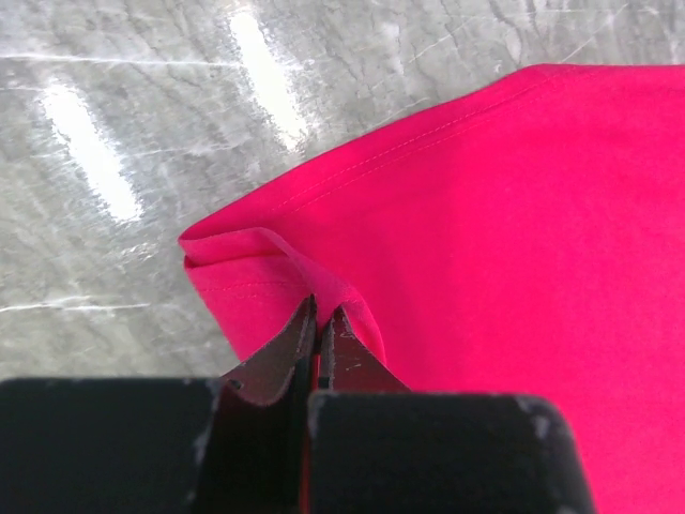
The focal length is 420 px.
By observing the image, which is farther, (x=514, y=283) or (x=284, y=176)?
(x=514, y=283)

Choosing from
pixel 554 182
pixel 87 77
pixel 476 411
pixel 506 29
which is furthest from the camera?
pixel 554 182

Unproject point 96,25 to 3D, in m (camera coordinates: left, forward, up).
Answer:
(0.097, 0.164, 0.093)

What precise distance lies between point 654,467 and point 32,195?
1.403 feet

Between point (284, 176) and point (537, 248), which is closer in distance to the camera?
point (284, 176)

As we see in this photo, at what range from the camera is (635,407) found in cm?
28.9

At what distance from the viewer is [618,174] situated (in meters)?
0.236

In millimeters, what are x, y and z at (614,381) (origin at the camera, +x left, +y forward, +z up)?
(-185, 279, -82)

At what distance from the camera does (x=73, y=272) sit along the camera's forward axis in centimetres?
18.6

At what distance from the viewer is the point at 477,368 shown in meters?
0.253

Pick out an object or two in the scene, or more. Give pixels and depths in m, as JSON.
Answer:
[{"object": "hem", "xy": [273, 252], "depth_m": 0.197}]

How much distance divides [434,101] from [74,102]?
0.158 m

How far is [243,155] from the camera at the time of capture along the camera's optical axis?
0.190 metres

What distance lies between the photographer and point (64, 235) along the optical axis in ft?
0.595

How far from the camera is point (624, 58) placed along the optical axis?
0.218 m

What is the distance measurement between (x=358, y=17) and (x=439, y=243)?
115mm

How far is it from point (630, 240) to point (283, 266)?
21.1cm

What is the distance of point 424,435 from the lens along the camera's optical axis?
31mm
